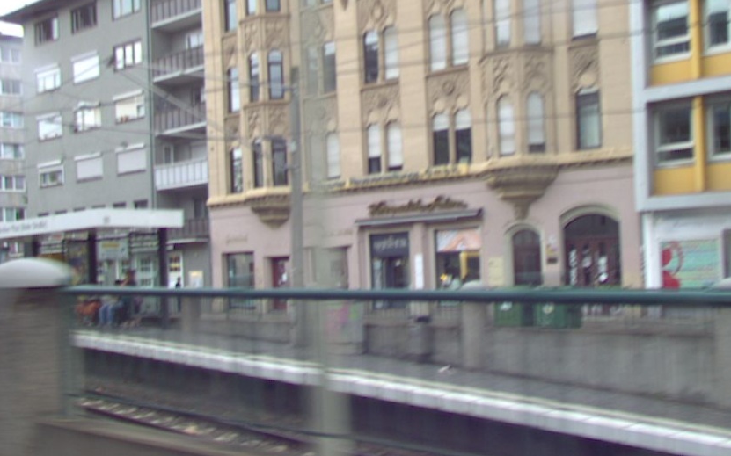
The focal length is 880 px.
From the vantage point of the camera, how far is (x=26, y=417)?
52.2ft

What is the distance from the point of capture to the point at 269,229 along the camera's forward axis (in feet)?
129

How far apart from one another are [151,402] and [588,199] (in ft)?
57.0

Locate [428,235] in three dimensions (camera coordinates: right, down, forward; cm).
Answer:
(246, 27, 3408)

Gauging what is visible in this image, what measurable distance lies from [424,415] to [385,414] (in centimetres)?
84

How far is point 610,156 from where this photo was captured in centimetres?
2912

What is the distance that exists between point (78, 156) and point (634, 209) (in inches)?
1246

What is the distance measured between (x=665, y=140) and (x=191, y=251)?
22.9 meters

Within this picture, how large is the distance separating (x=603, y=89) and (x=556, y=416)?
19735 mm

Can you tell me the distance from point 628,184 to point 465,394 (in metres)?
17.5

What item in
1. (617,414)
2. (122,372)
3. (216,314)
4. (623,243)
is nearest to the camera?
(216,314)

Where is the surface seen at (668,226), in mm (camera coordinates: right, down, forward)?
(9686, -51, 28209)

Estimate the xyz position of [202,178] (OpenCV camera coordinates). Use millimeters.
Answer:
(-7845, -2291, 42193)

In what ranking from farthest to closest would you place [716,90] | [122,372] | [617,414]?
[716,90] > [122,372] > [617,414]

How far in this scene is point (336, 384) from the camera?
580 inches

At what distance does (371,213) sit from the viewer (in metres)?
35.5

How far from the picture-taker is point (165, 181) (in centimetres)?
4390

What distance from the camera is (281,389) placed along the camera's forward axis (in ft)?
55.0

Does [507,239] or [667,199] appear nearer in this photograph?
[667,199]

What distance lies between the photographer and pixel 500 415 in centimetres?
1255

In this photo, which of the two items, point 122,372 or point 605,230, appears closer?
point 122,372

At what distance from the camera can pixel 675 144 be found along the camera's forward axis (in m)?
28.2

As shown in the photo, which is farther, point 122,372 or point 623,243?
point 623,243
